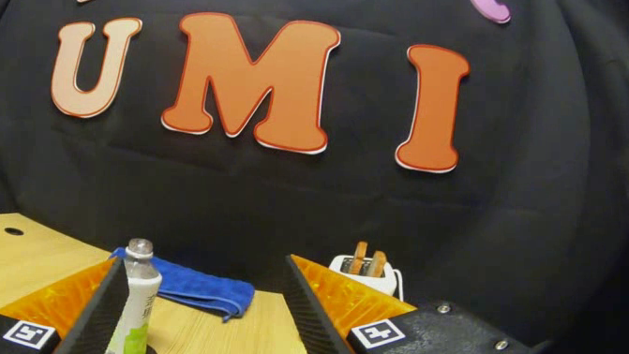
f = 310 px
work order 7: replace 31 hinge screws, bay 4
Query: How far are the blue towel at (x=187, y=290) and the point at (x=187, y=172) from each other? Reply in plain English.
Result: About 25.5 cm.
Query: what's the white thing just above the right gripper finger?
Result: a toaster with bread slices
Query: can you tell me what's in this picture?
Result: a gripper with orange fingers is reaching over a wooden table with a bottle, a blue towel and a white toaster with bread in it, in front of a black cloth with big letters on it.
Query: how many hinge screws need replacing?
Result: 31 hinge screws
